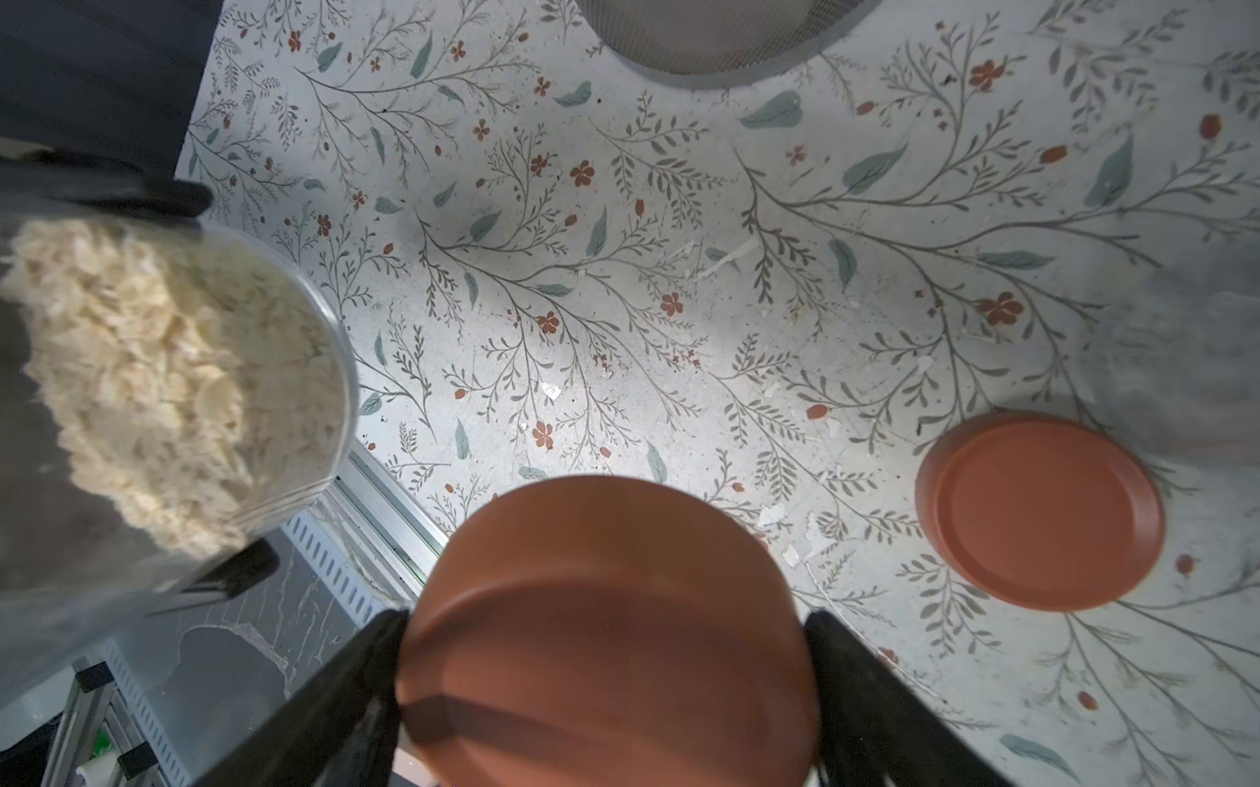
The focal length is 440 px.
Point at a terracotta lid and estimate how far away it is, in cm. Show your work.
Position in the image: (1039, 501)
Endpoints: (1001, 598), (1078, 425)
Size in the image = sqrt((1078 - 1001)^2 + (598 - 425)^2) = 189 px
Real size: about 8.0 cm
Depth = focal length * real size / size in the image = 440 * 8.0 / 189 = 18.6 cm
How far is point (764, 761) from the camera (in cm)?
7.9
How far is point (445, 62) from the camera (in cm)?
34.1
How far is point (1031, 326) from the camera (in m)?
0.212
